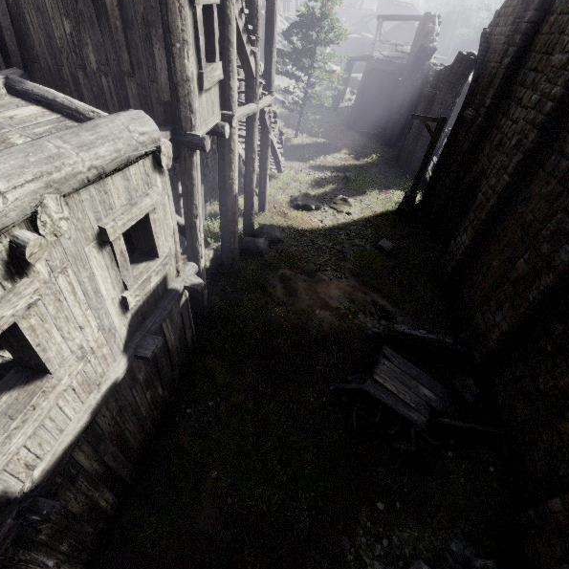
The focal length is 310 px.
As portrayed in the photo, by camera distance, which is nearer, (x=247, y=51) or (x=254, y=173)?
(x=247, y=51)

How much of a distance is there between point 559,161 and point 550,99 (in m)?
1.81

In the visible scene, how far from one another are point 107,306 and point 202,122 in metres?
4.69

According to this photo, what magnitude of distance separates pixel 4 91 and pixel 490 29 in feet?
61.5

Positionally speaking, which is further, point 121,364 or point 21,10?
point 21,10

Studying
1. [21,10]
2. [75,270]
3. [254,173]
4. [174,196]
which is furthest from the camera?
[254,173]

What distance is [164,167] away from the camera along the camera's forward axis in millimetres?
4791

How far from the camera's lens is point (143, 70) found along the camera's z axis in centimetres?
583

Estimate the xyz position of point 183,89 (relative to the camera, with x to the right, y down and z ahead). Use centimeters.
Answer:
(-192, -368, 587)

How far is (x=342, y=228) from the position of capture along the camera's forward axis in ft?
48.7

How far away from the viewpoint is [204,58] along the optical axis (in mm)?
6330

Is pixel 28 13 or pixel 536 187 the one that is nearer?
pixel 28 13

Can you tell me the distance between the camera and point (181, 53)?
18.2ft

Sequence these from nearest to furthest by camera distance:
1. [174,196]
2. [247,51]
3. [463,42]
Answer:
[247,51], [174,196], [463,42]

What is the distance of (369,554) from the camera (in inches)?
217

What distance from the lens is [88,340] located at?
388 centimetres

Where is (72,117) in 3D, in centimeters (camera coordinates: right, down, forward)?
(-308, -242, 449)

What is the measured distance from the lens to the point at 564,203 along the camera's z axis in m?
7.53

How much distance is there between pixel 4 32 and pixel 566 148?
12.6 metres

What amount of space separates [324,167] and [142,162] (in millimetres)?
17848

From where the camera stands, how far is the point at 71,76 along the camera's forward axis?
6.10 metres

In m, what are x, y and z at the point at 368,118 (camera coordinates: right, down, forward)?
(7.60, -15.04, 28.18)

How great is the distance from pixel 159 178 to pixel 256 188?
12.4 meters
